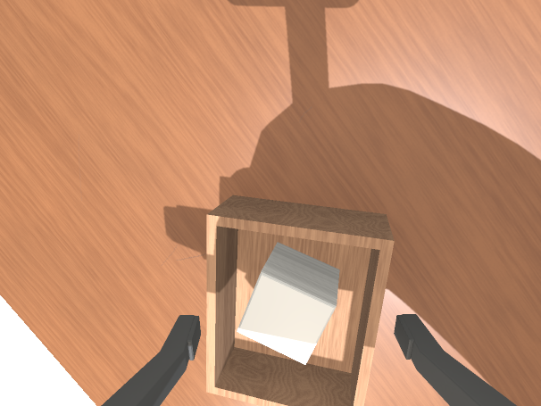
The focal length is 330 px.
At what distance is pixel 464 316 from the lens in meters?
0.154

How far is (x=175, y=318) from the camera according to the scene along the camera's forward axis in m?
0.195

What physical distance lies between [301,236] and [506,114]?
93mm

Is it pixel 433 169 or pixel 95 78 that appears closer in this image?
pixel 433 169

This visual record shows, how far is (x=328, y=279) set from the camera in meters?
0.146

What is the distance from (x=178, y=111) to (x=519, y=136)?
14.5 cm

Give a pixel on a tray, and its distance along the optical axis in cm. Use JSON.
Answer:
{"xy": [337, 347], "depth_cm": 17.1}

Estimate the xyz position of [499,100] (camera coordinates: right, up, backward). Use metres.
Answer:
(0.088, 0.040, -0.127)

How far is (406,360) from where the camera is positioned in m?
0.167

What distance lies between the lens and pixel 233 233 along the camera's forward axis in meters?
0.159

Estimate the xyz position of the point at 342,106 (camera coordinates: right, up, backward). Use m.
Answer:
(0.031, 0.041, -0.141)

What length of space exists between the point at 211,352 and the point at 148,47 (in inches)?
5.69

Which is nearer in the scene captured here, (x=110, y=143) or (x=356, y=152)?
(x=356, y=152)

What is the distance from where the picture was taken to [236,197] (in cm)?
16.1

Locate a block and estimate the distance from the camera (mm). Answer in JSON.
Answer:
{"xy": [291, 302], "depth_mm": 133}

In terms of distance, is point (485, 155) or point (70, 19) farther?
point (70, 19)

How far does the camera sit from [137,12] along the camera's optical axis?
0.495 ft

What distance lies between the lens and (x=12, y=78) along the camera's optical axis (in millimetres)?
176

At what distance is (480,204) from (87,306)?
8.88 inches
